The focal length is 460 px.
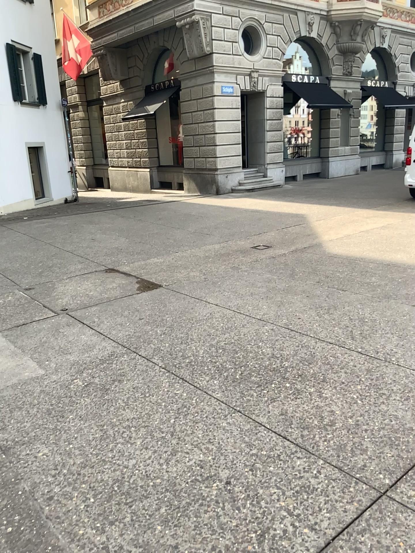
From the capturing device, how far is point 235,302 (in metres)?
4.36

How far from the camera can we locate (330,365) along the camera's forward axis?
3.04 m

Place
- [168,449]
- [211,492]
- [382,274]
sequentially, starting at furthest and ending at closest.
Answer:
[382,274] → [168,449] → [211,492]

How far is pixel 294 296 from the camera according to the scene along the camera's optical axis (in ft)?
14.5

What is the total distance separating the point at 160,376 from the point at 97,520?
1.21 m

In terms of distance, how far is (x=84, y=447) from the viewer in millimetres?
2355

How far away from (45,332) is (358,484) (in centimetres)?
282

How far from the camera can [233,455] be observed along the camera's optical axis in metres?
2.22

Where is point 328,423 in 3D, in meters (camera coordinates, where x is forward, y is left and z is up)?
(2.42, -0.64, -0.81)

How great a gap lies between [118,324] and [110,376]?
96cm

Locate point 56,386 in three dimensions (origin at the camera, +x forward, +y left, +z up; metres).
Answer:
(2.98, 0.97, -0.75)

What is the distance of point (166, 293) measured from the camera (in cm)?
477

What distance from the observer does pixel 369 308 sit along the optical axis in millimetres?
3979

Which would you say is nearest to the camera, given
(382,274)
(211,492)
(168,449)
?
(211,492)

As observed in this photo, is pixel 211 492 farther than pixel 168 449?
No

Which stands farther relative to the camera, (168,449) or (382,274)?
(382,274)

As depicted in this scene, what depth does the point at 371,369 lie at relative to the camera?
2.94 metres

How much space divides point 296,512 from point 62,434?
4.23ft

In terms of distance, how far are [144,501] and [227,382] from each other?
1.06m

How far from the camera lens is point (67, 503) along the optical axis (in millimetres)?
1994

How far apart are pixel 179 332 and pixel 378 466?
198 centimetres

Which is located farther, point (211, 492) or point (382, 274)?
point (382, 274)

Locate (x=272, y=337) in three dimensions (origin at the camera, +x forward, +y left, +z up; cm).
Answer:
(355, -51, -51)
